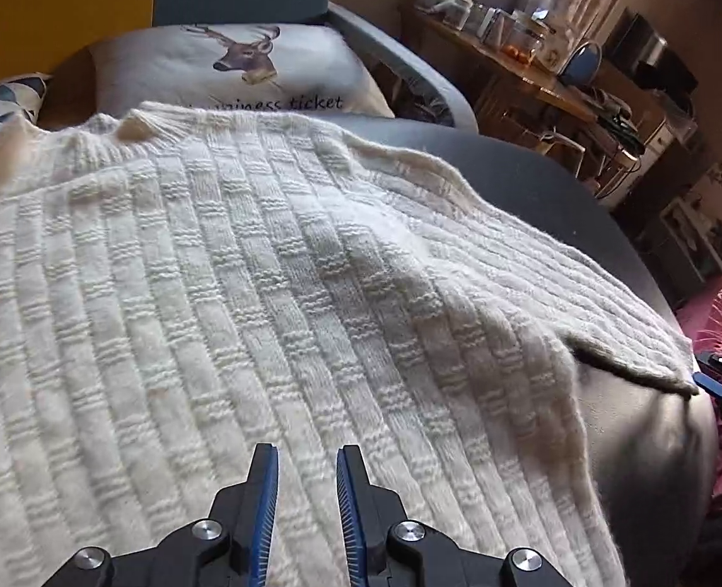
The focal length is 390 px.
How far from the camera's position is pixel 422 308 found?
20.8 cm

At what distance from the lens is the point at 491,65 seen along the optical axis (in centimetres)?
85.6

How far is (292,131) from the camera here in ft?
0.916

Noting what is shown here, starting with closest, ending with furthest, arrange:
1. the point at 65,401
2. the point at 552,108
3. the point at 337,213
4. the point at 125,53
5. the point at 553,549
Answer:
the point at 65,401 < the point at 553,549 < the point at 337,213 < the point at 125,53 < the point at 552,108

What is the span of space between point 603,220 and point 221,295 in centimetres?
53.7

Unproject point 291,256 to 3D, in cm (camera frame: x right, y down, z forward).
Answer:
(-3.7, -2.0, 20.7)

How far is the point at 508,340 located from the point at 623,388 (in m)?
0.179

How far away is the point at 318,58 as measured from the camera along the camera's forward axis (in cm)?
61.0

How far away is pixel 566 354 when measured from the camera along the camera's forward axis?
0.204m

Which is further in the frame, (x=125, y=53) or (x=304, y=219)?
(x=125, y=53)

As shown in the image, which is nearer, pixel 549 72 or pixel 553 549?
pixel 553 549

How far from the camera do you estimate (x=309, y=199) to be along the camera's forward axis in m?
0.241

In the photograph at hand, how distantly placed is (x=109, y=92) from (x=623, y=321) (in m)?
0.738

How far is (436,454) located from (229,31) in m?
0.719

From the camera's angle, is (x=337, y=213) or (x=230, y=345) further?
(x=337, y=213)

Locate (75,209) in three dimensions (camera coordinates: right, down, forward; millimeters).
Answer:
(-159, -55, 175)

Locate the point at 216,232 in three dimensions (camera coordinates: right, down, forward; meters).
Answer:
(-0.077, -0.035, 0.200)

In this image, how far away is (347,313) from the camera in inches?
7.74

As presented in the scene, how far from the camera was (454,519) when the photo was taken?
0.153m

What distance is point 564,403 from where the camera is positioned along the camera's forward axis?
0.195 meters

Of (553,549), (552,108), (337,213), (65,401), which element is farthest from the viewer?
(552,108)

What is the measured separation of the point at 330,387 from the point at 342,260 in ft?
0.244

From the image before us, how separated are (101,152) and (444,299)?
235 mm
